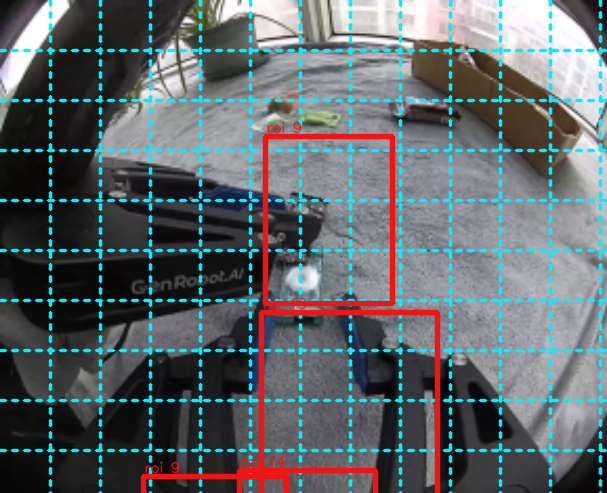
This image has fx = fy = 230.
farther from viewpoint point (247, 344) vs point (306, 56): point (306, 56)
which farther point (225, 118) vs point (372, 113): point (225, 118)
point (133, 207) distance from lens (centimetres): 6
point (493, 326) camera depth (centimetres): 10
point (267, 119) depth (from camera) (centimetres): 21
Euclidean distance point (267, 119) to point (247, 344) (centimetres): 21
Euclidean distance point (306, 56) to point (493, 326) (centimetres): 50
